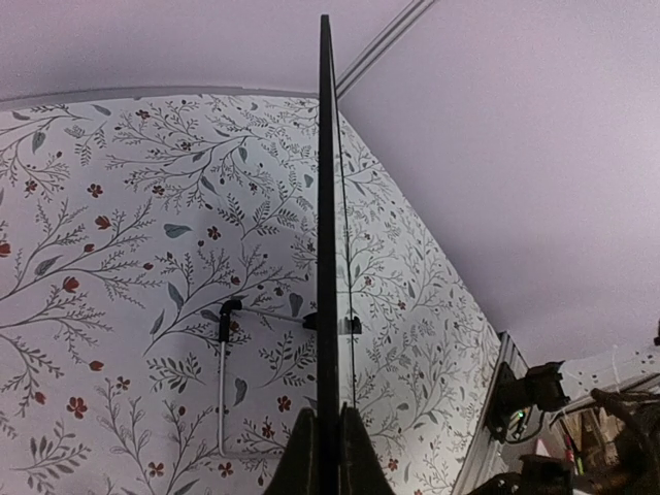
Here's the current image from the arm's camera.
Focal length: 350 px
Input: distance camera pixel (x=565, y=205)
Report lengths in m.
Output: 0.615 m.
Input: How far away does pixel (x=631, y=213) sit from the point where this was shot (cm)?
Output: 53.2 cm.
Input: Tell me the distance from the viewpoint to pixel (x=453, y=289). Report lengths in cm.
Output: 69.1 cm.
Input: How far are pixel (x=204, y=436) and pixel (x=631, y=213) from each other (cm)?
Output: 81.1 cm.
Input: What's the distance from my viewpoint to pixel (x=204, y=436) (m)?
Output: 0.260 m.
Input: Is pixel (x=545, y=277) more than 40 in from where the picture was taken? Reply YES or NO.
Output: NO.
